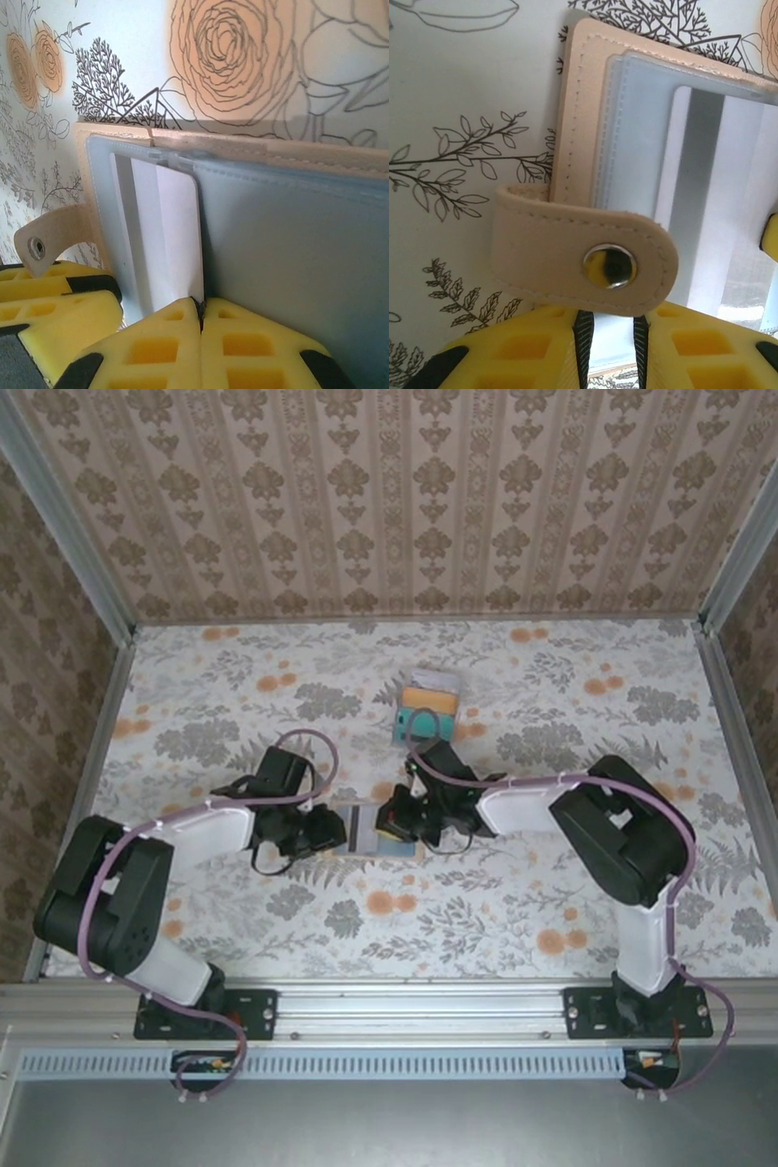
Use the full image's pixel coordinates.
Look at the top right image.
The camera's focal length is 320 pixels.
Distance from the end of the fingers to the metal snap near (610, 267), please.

43 millimeters

